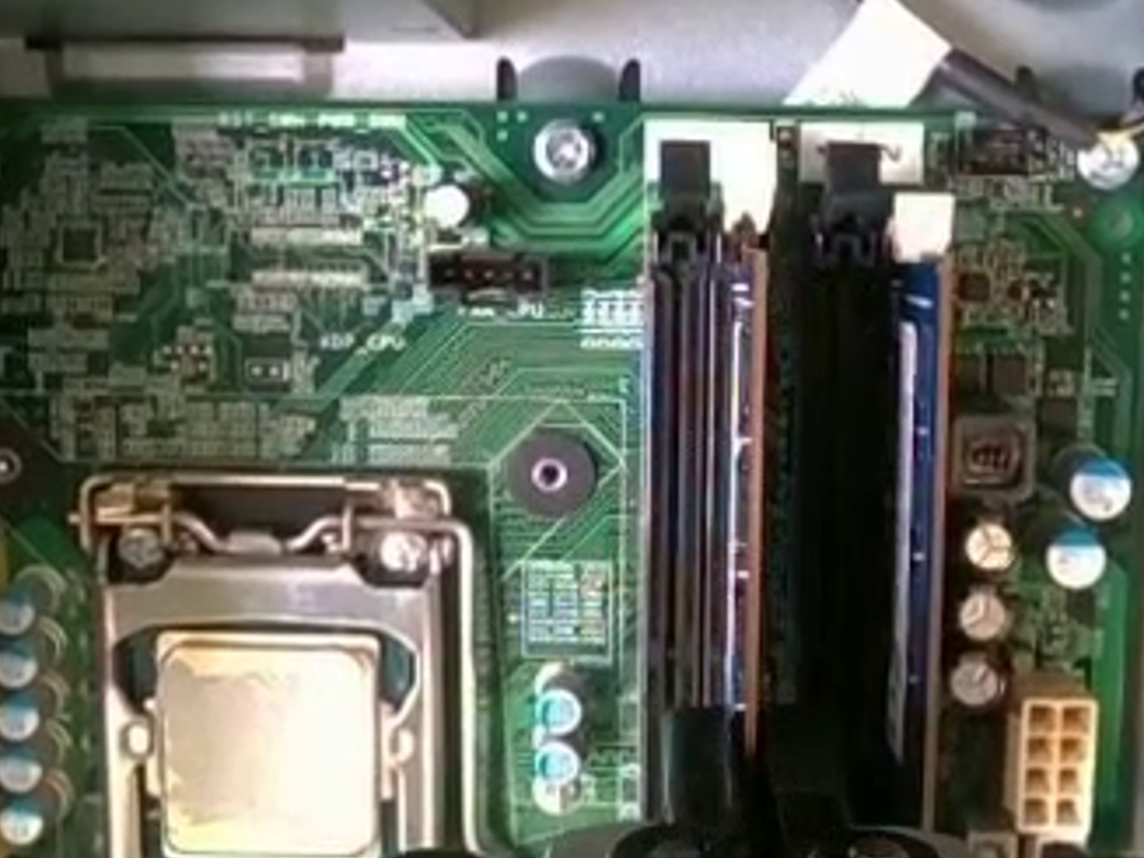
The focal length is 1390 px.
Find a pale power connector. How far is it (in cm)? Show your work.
Location: (1047, 747)
Opposite edges: (1047, 837), (1054, 690)
Apparent span = sqrt((1054 - 1047)**2 + (837 - 690)**2) = 147 px
Physical span ~ 2.0 cm
Distance from the camera = focal length * physical span / apparent span = 1390 * 2.0 / 147 = 18.9 cm
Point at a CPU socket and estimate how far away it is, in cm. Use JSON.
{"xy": [264, 723], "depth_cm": 18.8}
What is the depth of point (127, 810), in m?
0.189
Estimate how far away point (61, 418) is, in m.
0.187
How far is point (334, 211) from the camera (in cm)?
18.5
